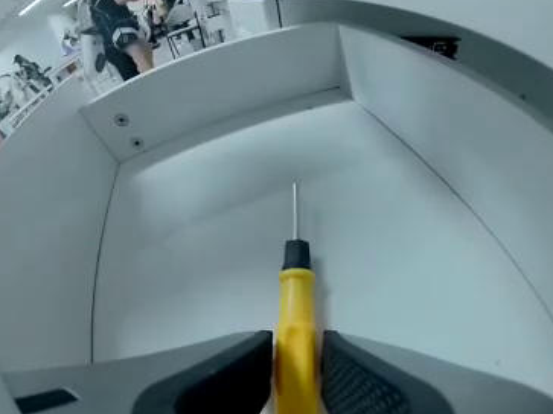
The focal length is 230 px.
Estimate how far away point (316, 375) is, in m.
0.106
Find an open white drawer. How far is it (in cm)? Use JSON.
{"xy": [220, 93], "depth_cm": 22.7}
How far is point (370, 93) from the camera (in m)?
0.210
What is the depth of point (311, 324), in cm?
11.3
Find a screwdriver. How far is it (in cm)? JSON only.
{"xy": [297, 292], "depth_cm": 11.7}
